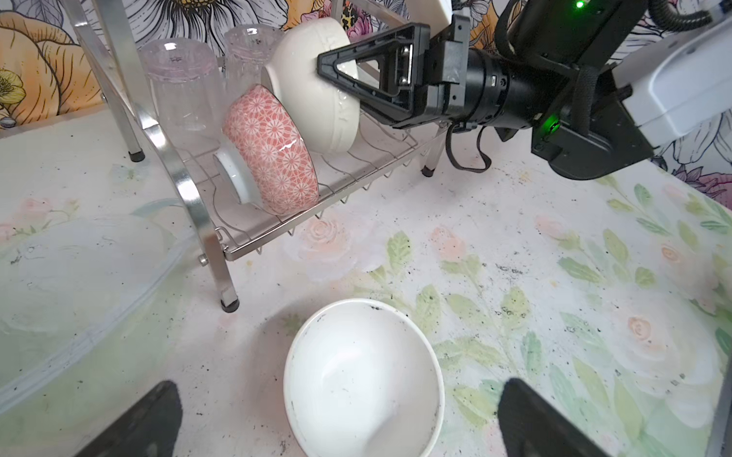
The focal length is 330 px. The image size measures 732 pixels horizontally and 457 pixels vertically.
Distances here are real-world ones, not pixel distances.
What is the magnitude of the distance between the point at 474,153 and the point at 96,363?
519mm

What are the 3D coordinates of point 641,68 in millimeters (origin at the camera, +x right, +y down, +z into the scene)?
(213, -117, 266)

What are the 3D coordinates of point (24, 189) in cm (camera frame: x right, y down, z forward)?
(-37.4, -4.0, 32.9)

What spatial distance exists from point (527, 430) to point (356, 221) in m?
0.32

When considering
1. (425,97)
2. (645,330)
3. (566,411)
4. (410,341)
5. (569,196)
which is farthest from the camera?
(569,196)

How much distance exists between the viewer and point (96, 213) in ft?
1.09

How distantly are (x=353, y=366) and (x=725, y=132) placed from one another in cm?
72.1

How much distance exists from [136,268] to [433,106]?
0.31 metres

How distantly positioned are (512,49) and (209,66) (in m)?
0.27

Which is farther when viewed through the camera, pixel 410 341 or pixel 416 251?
pixel 416 251

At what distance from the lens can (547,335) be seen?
14.31 inches

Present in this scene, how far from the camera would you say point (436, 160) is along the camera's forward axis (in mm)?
460

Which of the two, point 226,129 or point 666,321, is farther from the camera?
point 666,321

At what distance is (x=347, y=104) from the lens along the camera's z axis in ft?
0.87

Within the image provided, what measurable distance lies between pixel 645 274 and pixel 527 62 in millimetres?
333

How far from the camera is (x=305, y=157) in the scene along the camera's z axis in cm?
25.5

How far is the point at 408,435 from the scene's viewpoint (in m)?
0.26

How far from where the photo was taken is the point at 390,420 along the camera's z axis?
0.927 feet

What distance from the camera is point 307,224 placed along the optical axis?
379mm

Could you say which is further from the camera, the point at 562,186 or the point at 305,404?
the point at 562,186

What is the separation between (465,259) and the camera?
1.308ft

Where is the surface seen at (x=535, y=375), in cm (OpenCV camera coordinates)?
(16.1, 13.1, 33.5)

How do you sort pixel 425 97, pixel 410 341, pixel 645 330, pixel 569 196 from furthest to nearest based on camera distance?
pixel 569 196 → pixel 645 330 → pixel 410 341 → pixel 425 97
